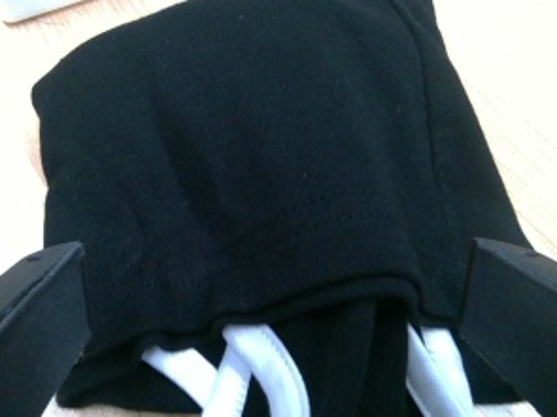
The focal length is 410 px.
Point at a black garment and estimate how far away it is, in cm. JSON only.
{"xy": [276, 195], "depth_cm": 10.3}
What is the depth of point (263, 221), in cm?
10.2
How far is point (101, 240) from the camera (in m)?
0.118
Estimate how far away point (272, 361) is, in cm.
9.4
